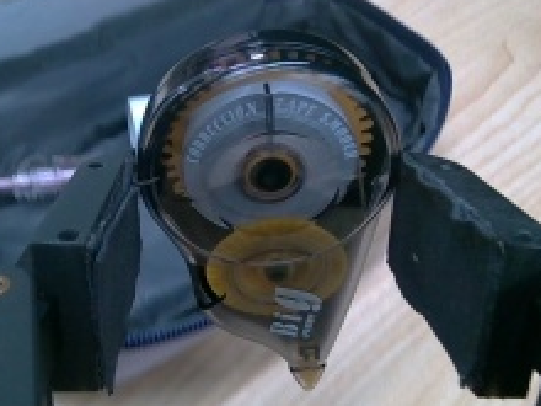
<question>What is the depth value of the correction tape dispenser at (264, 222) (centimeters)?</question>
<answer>9.9 cm</answer>
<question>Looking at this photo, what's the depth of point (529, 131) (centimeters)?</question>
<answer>29.3 cm</answer>
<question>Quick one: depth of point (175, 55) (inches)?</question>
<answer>9.5 in</answer>
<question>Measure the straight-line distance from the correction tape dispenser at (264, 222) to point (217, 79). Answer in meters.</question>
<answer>0.027 m</answer>
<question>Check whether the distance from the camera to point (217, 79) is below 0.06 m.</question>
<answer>Nope</answer>
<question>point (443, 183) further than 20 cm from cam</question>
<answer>Nope</answer>
